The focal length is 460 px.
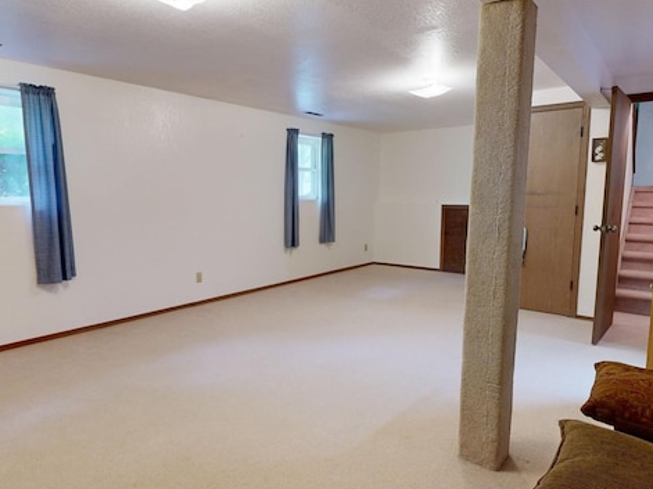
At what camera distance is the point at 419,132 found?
7.18 m

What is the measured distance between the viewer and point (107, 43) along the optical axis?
2.95m

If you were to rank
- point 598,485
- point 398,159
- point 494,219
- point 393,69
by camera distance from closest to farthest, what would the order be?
point 598,485 < point 494,219 < point 393,69 < point 398,159

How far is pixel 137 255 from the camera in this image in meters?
4.26

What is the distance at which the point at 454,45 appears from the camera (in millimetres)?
3015

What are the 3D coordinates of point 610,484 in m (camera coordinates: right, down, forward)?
(0.64, 0.54, 1.07)

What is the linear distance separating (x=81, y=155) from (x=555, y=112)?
14.3ft

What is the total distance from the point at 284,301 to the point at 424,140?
11.8ft

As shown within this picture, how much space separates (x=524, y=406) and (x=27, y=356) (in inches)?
132

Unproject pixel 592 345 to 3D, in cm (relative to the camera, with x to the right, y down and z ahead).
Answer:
(209, 80, 374)

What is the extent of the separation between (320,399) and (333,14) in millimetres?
2149

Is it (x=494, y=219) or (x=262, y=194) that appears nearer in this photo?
(x=494, y=219)

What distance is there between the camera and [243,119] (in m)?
5.21

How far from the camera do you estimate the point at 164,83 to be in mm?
4077

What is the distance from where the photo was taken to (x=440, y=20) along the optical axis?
2.59 meters

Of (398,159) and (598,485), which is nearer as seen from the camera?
(598,485)

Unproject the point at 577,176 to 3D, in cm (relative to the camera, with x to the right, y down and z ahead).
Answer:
(237, -64, 448)

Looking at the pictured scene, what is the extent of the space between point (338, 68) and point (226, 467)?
288cm

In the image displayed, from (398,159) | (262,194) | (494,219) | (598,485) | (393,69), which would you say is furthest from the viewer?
(398,159)

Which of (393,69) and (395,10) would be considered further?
(393,69)

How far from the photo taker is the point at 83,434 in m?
2.22

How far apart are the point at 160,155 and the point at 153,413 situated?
2697 mm

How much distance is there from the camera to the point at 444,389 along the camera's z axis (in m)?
2.83
